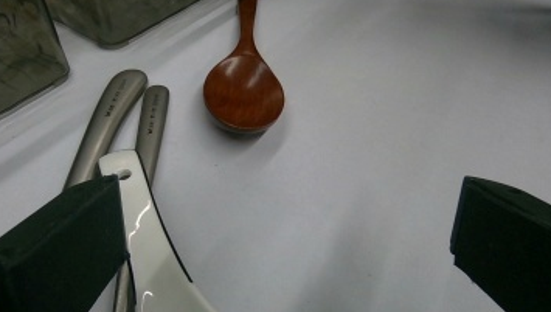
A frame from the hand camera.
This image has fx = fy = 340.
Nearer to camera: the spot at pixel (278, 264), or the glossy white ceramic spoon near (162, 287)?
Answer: the glossy white ceramic spoon near (162, 287)
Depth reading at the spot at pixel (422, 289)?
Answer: ~5.3 inches
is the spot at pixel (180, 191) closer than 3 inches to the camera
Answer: no
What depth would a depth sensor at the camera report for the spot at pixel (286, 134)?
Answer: ~7.0 inches
